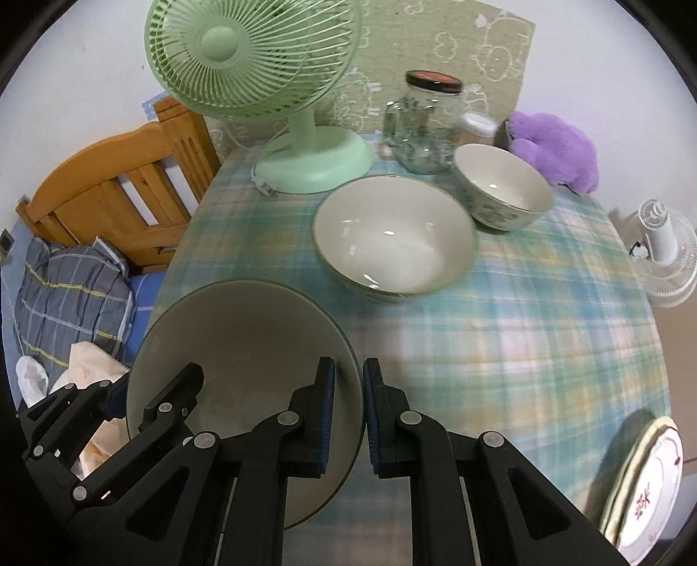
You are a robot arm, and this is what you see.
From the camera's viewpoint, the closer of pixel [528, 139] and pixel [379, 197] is pixel [379, 197].
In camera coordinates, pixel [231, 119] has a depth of 22 cm.
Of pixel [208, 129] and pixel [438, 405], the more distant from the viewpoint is pixel [208, 129].
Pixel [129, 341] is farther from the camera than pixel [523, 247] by 27 cm.
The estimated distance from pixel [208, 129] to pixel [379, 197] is 39 cm.
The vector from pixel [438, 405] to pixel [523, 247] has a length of 21 cm.
